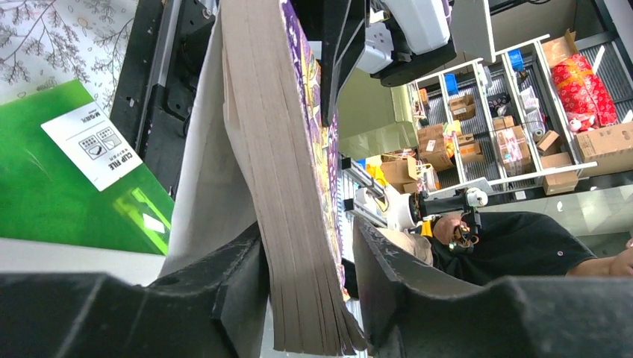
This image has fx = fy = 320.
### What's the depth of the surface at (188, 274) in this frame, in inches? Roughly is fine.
Roughly 3 in.

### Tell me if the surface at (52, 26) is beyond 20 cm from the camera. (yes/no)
Yes.

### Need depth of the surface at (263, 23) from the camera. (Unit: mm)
The depth is 108 mm.

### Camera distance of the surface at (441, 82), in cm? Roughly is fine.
404 cm from the camera.

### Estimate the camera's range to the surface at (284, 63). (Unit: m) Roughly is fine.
Estimated at 0.11 m.

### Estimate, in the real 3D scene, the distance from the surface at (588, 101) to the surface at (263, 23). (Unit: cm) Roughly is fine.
Somewhere around 422 cm.

